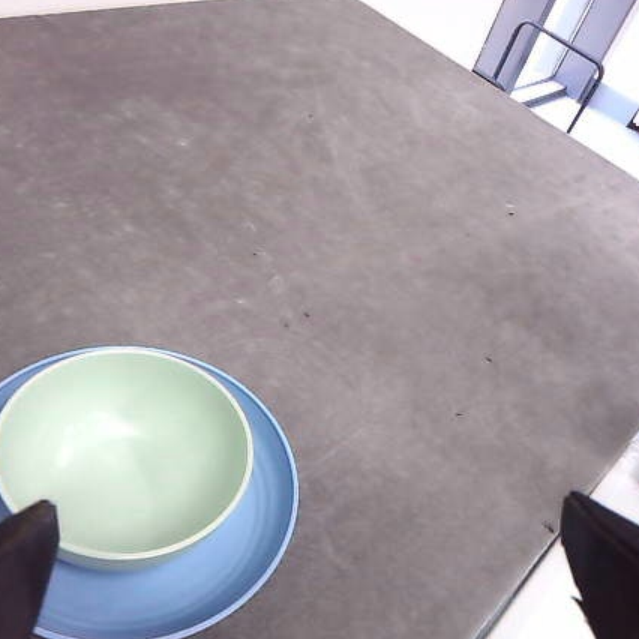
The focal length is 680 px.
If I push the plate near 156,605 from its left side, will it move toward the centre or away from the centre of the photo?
toward the centre
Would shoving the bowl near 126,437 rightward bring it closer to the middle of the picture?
yes
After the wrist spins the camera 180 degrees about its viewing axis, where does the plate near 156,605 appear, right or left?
right
